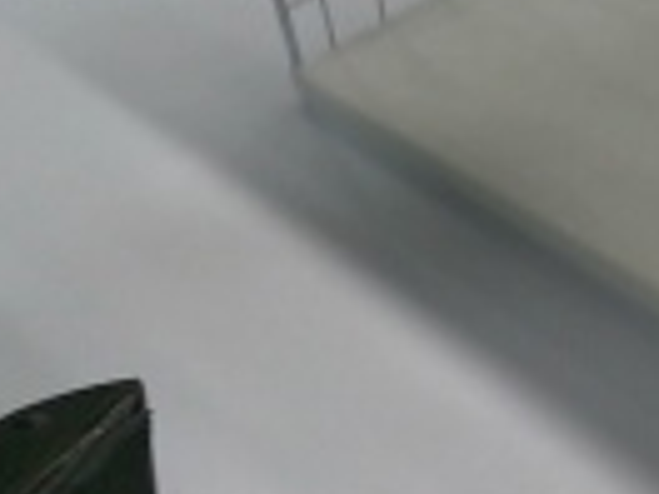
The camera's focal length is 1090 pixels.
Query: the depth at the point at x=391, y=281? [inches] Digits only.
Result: 13.2
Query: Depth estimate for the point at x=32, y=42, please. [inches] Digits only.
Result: 19.8
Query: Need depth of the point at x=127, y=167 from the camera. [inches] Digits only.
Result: 16.3
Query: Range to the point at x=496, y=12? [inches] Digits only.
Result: 16.2
